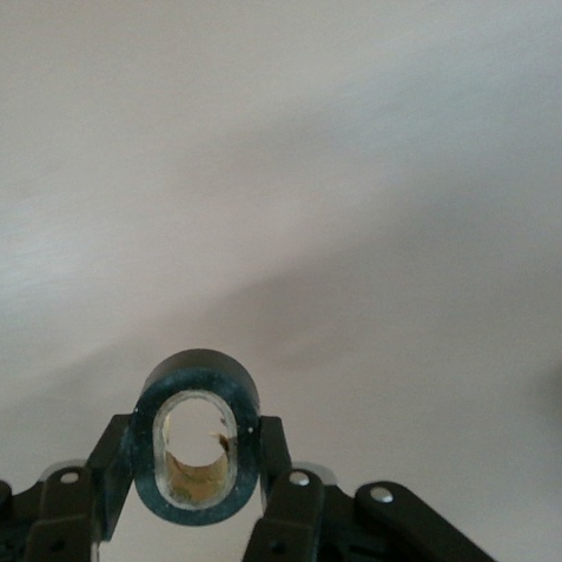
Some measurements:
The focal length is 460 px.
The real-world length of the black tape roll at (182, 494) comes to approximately 58 mm.
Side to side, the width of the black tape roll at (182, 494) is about 41 mm.
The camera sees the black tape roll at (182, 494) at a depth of 153 mm.
